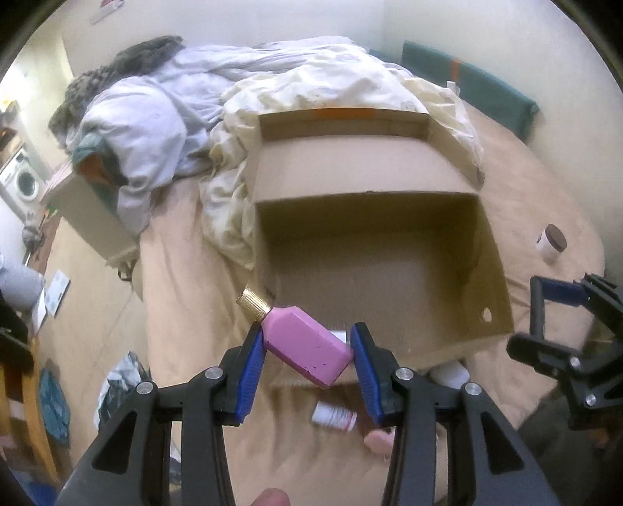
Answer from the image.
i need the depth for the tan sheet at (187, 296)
roughly 328 mm
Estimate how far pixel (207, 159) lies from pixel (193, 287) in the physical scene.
roughly 324 mm
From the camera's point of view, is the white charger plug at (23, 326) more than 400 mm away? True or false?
not in frame
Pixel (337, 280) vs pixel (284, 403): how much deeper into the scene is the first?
roughly 69 mm
